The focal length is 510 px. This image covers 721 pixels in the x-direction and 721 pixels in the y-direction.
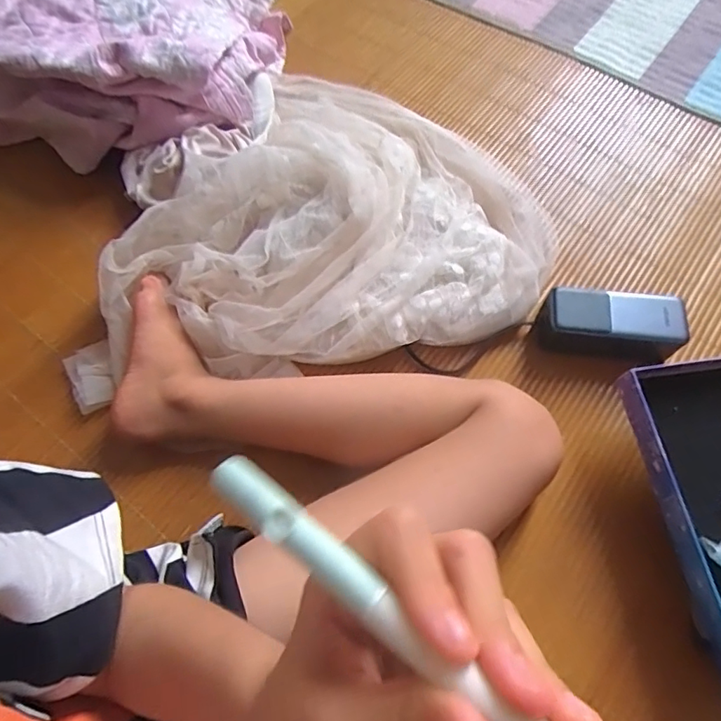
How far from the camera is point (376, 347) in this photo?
0.513 metres

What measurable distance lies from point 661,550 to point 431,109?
0.592 metres

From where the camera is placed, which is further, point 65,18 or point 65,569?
point 65,18

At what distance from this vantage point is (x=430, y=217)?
569 millimetres

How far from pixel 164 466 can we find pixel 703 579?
0.468m

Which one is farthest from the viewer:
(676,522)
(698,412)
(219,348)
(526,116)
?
(526,116)

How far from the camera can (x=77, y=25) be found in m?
0.625

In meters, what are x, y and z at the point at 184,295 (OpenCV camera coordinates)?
(-0.180, -0.066, 0.519)

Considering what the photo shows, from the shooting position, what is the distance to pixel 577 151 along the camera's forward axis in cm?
65.9

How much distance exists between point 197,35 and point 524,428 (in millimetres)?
602

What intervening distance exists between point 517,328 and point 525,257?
0.075 metres

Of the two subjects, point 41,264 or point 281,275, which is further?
point 41,264

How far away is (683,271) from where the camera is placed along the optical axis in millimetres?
587

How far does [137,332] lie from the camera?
1.615 ft

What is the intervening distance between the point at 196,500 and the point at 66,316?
0.279m

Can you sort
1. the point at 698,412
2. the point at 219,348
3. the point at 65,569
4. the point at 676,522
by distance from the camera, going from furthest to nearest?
the point at 219,348 > the point at 698,412 > the point at 676,522 > the point at 65,569

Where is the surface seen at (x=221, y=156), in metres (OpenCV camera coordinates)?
(-0.167, -0.246, 0.610)

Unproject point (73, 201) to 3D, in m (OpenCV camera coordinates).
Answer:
(-0.368, -0.204, 0.651)

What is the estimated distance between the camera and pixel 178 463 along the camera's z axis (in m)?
0.496

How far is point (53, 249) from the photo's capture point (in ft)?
2.075

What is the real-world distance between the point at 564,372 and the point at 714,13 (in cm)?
63.9

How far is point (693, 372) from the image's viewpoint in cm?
44.4

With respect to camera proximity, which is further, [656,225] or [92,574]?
[656,225]
